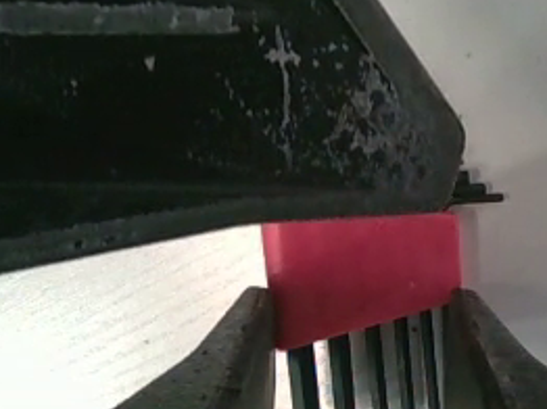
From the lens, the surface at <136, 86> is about 3.3 inches away.
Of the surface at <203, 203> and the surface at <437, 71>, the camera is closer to the surface at <203, 203>.
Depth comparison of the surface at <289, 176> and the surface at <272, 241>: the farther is the surface at <272, 241>.
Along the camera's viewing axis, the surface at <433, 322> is 5.8 inches out.
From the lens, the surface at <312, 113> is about 3.6 inches away.
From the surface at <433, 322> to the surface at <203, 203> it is 2.8 inches.
